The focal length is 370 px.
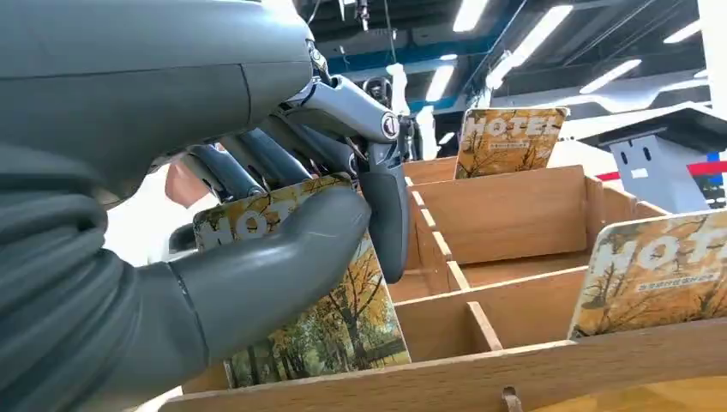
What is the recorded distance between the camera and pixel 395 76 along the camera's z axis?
82.47 inches
